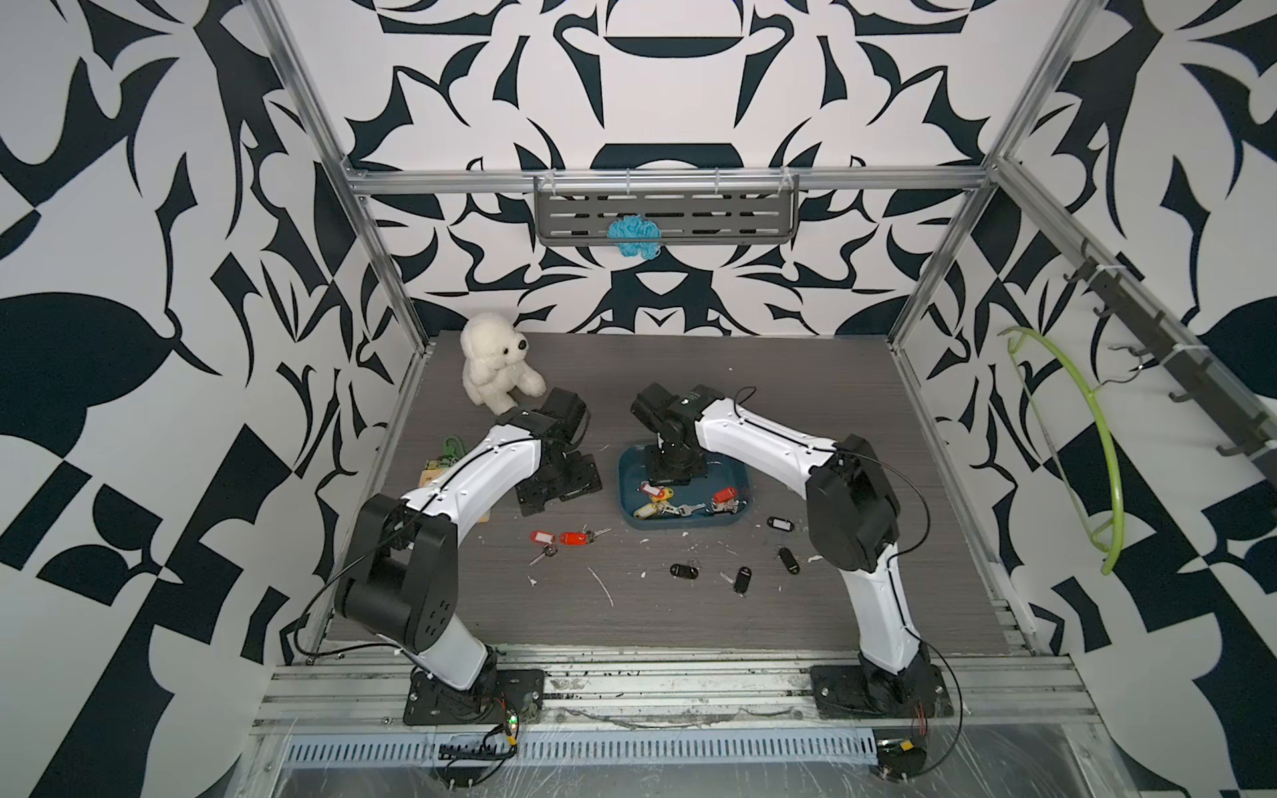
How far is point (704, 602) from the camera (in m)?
0.844
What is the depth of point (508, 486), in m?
0.578
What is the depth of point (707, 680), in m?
0.771
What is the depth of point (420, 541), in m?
0.445
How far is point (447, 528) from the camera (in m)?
0.460
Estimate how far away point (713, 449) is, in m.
0.676
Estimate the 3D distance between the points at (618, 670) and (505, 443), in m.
0.437
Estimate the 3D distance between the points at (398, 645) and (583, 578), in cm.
45.0
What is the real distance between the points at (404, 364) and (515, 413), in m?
0.709
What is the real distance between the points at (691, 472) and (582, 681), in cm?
36.0
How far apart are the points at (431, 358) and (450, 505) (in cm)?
79.2
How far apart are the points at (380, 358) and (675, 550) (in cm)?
74.8
